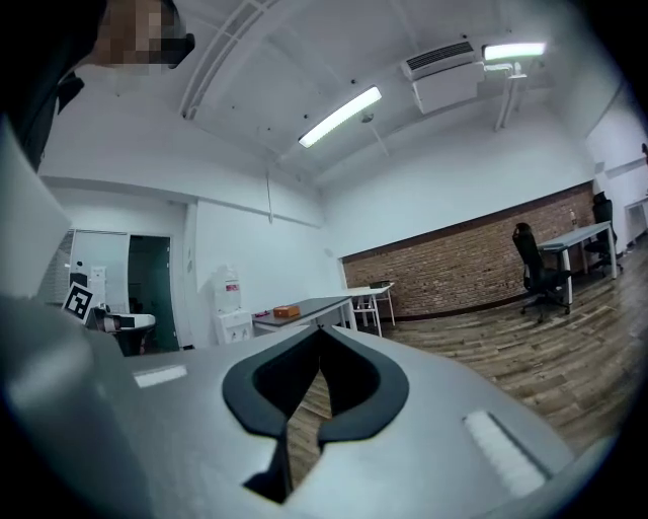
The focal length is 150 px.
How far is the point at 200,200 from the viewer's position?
4.523 feet

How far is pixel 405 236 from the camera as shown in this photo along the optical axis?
2143 mm

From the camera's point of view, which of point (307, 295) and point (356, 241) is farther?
point (356, 241)

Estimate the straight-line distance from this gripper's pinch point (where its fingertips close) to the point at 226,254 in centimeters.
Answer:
176.3

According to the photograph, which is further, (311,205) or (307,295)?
(311,205)

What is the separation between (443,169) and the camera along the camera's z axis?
1.735 metres

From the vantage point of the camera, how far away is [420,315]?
2.073 m

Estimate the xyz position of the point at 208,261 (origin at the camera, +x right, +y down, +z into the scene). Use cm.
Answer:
(-118.9, 7.6, 134.5)

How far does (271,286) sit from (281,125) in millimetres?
2294

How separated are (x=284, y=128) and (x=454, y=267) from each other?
3202 millimetres

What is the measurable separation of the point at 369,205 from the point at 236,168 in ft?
6.914

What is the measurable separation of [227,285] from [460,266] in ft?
9.272

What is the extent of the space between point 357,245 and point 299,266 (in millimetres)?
1068

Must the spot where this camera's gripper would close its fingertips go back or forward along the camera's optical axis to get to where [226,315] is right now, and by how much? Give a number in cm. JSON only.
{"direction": "forward", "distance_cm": 100.2}

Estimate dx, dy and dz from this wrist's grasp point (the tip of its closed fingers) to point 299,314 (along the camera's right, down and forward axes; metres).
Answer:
(-0.213, 0.475, 1.157)

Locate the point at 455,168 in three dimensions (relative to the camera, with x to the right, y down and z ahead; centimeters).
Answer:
(186.9, -121.5, 163.2)

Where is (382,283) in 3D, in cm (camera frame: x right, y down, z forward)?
(77.1, 39.9, 196.7)

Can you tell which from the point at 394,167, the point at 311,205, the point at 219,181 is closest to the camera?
the point at 219,181

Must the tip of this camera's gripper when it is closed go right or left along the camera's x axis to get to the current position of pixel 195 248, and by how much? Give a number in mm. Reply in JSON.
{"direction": "left", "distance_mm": 1281}

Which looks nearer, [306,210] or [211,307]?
[211,307]

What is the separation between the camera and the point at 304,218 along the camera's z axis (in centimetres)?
258.6

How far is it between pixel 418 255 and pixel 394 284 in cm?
59.6

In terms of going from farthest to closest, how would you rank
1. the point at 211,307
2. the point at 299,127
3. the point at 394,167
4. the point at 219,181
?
1. the point at 394,167
2. the point at 299,127
3. the point at 219,181
4. the point at 211,307

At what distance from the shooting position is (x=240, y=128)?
5.494 feet

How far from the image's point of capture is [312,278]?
2441mm

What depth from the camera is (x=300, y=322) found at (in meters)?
1.183

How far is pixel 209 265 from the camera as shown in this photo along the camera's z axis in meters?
1.345
